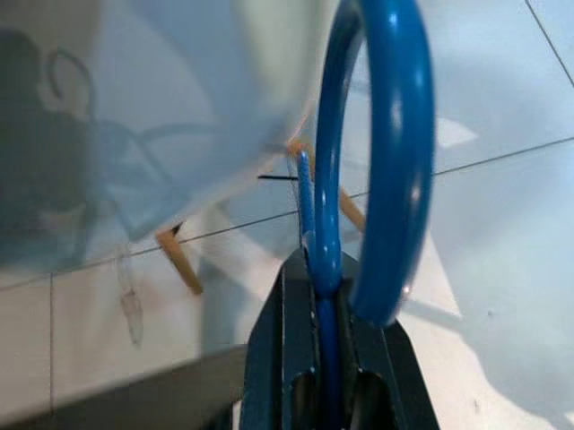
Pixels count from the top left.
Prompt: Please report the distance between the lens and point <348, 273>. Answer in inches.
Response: Looks like 3 inches.

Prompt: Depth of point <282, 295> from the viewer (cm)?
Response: Maybe 8 centimetres.

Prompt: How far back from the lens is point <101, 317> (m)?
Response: It's about 0.77 metres away.

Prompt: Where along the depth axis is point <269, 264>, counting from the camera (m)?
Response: 0.70 metres.

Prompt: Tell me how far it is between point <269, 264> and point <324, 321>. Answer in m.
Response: That's roughly 0.63 metres.

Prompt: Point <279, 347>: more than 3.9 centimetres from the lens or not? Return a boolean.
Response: True

